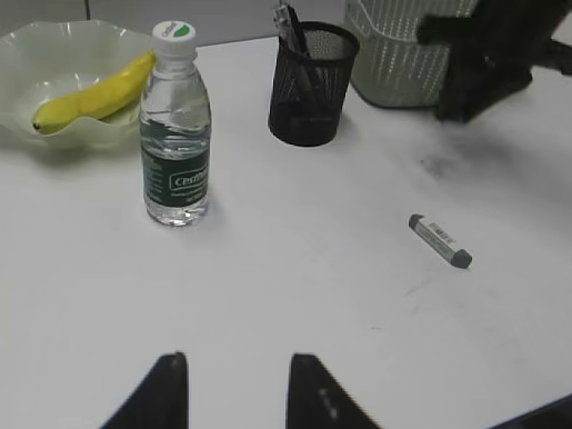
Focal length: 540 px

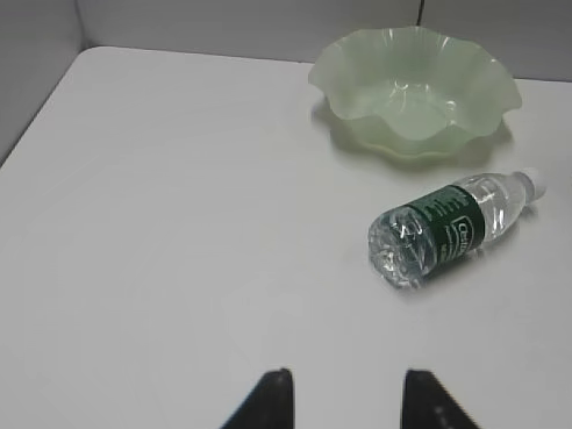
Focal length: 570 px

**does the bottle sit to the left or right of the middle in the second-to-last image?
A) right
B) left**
B) left

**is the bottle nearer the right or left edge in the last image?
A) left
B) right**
B) right

